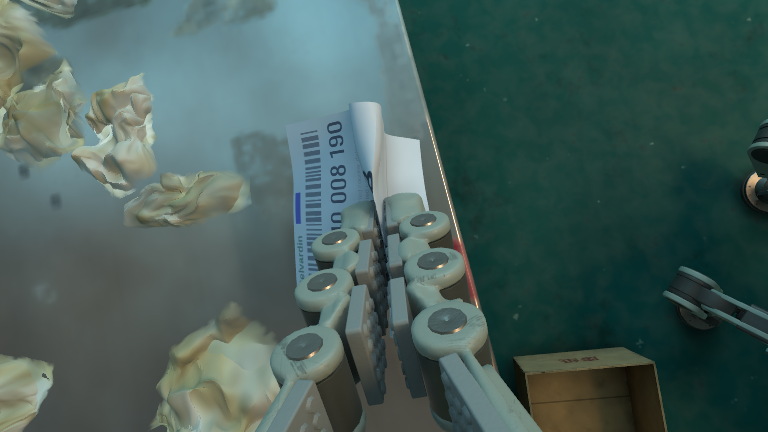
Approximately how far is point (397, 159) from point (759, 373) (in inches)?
44.33

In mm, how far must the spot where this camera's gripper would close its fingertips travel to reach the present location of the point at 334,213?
45

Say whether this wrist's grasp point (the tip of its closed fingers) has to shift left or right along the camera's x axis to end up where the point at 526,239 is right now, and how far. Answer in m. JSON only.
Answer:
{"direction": "right", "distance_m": 0.316}

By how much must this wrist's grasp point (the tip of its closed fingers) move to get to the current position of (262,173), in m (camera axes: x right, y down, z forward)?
(-0.071, -0.035, 0.115)

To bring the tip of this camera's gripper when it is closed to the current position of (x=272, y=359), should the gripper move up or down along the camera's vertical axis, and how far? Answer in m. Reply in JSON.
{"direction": "down", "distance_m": 0.018}

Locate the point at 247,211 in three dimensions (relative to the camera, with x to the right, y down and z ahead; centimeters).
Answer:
(-7.9, -0.3, 26.3)

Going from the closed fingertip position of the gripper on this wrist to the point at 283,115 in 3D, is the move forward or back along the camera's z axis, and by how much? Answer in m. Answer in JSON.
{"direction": "forward", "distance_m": 0.117}

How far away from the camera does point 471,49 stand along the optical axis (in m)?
1.08

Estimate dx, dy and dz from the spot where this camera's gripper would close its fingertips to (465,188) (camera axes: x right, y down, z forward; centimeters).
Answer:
(18.5, -7.3, 89.7)

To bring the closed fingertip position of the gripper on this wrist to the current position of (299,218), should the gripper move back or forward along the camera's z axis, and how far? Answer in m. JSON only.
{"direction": "forward", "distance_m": 0.054}

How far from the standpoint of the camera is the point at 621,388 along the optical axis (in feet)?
3.15

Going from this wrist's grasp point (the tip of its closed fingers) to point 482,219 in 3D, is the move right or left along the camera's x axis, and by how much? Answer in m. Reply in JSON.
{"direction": "right", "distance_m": 0.222}

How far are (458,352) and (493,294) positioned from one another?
971 mm

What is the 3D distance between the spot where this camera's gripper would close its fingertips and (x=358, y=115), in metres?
0.04

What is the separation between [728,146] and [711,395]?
525 millimetres

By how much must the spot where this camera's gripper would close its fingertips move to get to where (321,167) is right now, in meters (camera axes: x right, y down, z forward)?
(-0.027, -0.031, 0.044)

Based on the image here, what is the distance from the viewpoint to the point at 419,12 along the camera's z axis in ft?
3.62

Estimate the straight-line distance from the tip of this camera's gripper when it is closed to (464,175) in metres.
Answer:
0.93

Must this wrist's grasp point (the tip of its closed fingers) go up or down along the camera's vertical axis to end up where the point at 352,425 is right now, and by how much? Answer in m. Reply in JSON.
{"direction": "down", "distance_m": 0.033}

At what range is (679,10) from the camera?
3.371 feet
